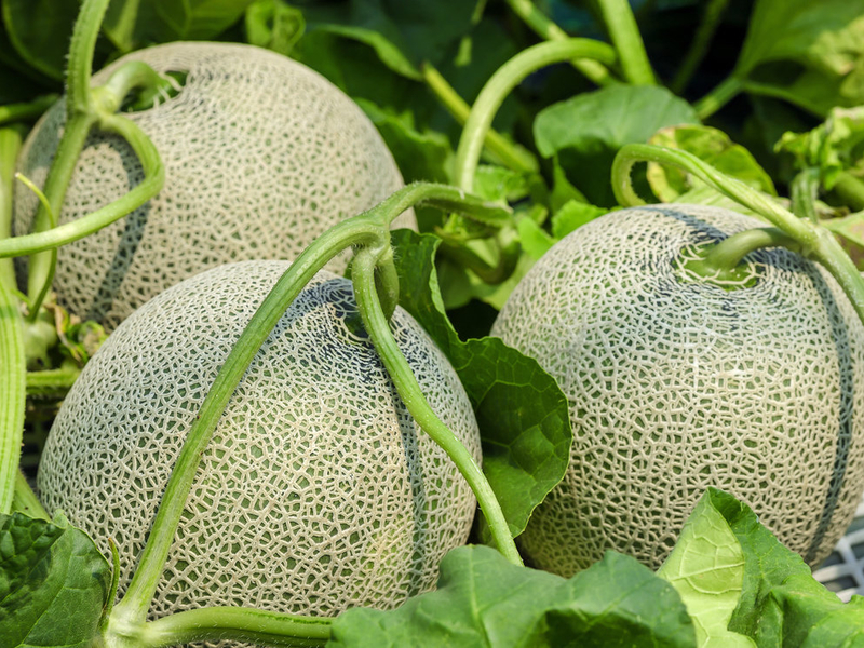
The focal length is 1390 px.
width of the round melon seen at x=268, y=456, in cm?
From the image, the width of the round melon seen at x=268, y=456 is estimated at 13.8 cm.

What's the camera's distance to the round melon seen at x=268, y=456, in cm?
The range from the camera to the round melon seen at x=268, y=456 is 44.0 cm.

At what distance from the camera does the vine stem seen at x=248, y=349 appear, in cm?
In camera coordinates, the vine stem seen at x=248, y=349 has a depth of 43.8 cm.

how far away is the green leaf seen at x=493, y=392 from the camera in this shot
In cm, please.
The camera is separated from the green leaf seen at x=493, y=392 by 52.7 cm.

